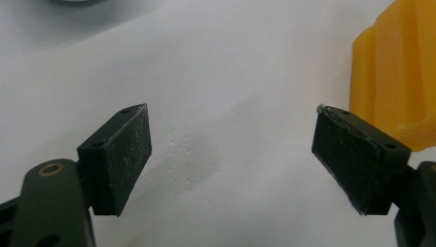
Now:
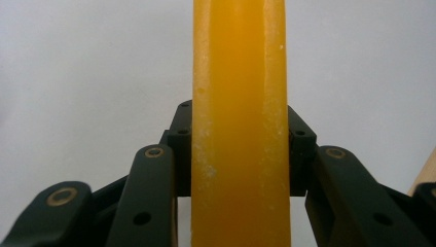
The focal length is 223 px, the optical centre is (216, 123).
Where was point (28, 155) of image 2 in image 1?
[168, 36]
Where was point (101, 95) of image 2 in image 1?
[237, 13]
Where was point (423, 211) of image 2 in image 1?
on the gripper
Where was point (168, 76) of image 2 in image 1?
[293, 18]
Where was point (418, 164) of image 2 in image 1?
out of view
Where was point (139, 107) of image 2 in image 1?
[266, 31]
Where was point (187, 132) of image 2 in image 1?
on the gripper
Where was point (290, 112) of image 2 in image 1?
on the gripper
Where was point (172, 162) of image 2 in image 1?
on the gripper
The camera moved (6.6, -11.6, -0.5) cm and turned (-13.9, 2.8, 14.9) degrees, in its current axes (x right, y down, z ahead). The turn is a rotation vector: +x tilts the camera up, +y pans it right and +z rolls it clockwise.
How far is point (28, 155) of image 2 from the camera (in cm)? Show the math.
In image 1: (168, 36)
Lens distortion: small
Without the rotation = (168, 36) rotated by (13.9, -2.8, -14.9) degrees = (118, -15)
Disparity in y = -15 - 155 = -170 px
Pixels from centre = -15 - 123 = -138 px
Depth = (focal length * move down - pixels from centre * move ahead) / disparity = (223 * (-11.6) - (-138) * (-0.5)) / (-170) = (-2586.8 - 69) / (-170) = -2655.8 / (-170) = 15.6 cm
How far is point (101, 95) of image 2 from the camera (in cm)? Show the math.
In image 1: (237, 13)
Lens distortion: small
Without the rotation = (237, 13) rotated by (13.9, -2.8, -14.9) degrees = (187, -65)
Disparity in y = -65 - 95 = -160 px
Pixels from centre = -65 - 123 = -188 px
Depth = (focal length * move down - pixels from centre * move ahead) / disparity = (223 * (-11.6) - (-188) * (-0.5)) / (-160) = (-2586.8 - 94) / (-160) = -2680.8 / (-160) = 16.8 cm
